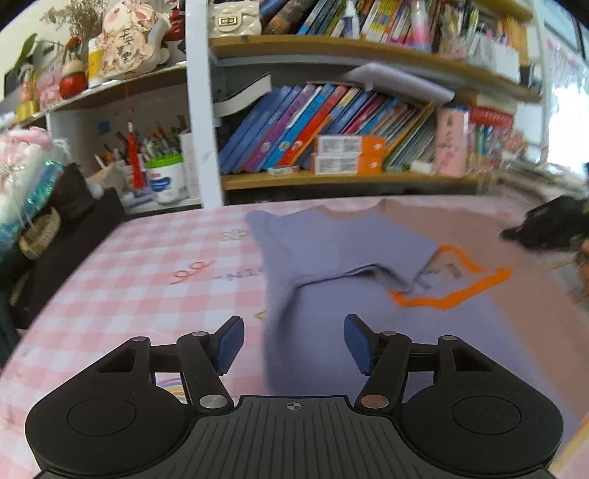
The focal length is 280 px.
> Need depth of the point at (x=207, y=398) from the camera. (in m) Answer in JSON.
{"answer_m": 0.06}
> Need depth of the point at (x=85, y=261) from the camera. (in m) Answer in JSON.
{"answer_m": 0.34}
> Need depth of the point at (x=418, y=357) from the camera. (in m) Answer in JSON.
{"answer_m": 0.09}
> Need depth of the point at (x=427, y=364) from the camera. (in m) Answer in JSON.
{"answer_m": 0.09}
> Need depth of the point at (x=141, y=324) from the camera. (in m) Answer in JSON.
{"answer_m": 0.23}
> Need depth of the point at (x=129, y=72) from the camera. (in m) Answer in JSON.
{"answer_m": 0.37}
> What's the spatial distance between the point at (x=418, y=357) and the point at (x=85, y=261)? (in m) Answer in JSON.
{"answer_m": 0.45}
